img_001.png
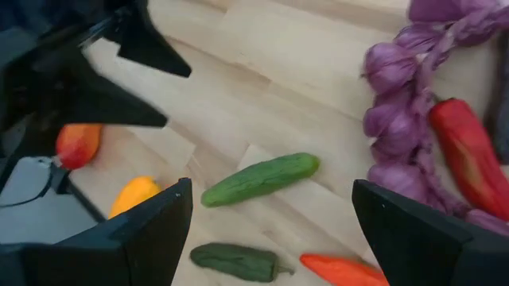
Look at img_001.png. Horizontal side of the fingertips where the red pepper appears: right
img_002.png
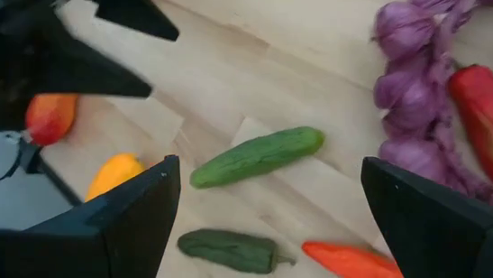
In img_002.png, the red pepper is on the right.
